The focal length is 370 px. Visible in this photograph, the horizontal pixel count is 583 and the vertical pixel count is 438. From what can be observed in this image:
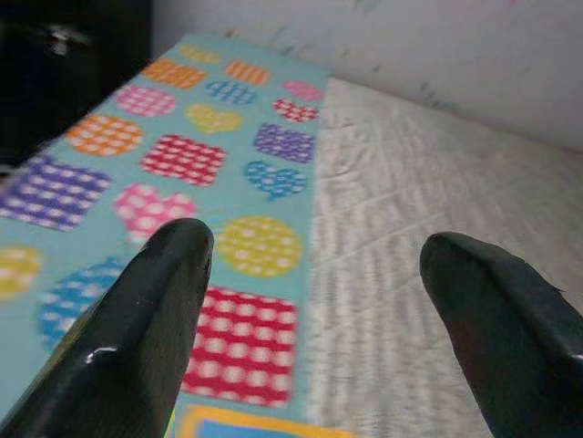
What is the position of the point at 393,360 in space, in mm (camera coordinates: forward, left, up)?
(485, -131, -188)

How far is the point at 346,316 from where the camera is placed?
20.55 inches

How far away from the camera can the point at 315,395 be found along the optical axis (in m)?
0.424

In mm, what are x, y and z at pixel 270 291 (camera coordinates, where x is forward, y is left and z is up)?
(521, 33, -103)

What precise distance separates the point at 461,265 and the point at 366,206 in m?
0.669

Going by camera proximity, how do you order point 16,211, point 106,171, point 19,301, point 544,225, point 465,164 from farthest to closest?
point 465,164, point 544,225, point 106,171, point 16,211, point 19,301

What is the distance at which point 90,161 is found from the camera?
0.635 meters

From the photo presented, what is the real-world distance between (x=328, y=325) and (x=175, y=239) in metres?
0.448

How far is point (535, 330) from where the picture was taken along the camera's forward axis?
62 millimetres

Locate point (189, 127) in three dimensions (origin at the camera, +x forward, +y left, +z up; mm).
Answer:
(801, 226, 197)

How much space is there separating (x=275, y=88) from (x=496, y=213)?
68.0 cm

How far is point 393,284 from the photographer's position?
0.596 meters

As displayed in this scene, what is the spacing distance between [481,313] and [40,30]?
4.045 feet

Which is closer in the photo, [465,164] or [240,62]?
[465,164]

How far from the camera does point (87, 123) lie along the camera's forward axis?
71.5 cm

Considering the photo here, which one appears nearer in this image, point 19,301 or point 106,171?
point 19,301

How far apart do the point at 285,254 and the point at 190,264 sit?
0.505 meters

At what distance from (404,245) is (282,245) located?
9.30 inches

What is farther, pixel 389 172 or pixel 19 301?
pixel 389 172

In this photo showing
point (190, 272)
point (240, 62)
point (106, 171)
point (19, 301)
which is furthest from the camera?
point (240, 62)

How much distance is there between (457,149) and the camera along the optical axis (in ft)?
3.657

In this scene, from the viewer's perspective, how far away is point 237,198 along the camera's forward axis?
2.175 feet

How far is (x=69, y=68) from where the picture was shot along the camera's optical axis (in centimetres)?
103.4
